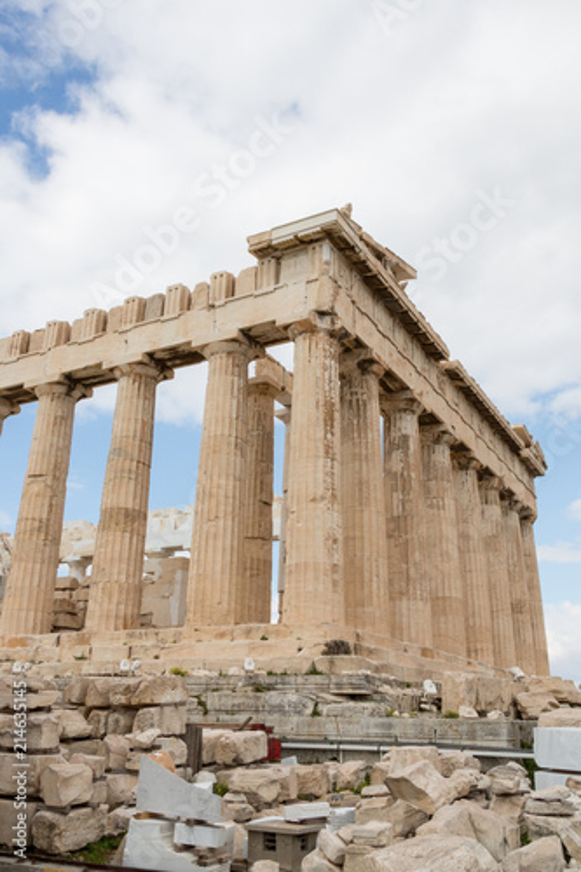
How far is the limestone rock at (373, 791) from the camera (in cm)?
698.4
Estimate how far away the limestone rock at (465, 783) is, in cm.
715.6
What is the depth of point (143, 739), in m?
8.344
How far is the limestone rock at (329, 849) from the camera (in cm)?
566.0
